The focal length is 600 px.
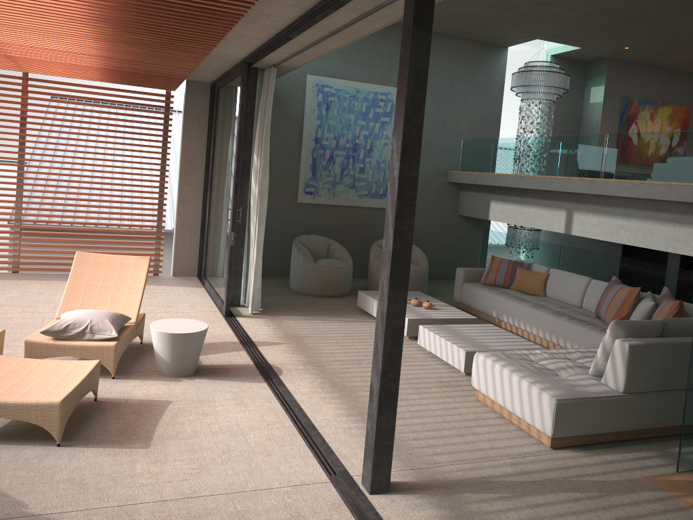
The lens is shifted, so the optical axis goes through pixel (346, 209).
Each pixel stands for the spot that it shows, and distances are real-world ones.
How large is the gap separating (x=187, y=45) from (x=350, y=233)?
213 inches

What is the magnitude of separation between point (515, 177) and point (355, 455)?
597 cm

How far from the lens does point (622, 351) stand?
426cm

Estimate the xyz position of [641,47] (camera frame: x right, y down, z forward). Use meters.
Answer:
(4.97, -2.73, 10.09)

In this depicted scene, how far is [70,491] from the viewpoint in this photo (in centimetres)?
314

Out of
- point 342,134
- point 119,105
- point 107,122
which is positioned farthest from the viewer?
point 119,105

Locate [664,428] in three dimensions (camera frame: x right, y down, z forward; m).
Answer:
(2.38, 1.63, 4.47)

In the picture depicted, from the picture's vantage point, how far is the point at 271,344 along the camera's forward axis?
5.97 meters

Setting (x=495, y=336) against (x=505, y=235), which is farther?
(x=505, y=235)

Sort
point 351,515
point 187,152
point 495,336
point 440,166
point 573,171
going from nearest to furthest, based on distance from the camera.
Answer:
point 351,515 → point 495,336 → point 573,171 → point 187,152 → point 440,166

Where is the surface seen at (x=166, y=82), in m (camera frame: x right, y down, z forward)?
(-2.42, -1.70, 8.02)

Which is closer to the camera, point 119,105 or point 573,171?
point 573,171

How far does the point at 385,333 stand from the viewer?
10.7 feet

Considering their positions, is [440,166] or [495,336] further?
[440,166]

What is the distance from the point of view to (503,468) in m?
3.77

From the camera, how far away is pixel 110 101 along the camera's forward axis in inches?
339

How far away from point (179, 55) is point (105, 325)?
265 cm

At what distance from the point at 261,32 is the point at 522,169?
5112mm

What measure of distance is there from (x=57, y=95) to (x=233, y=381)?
18.2 feet

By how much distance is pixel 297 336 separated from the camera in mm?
6362

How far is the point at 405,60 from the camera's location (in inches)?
127

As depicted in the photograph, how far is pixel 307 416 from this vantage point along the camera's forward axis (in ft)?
14.1

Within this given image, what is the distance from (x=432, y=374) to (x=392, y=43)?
6.28 meters
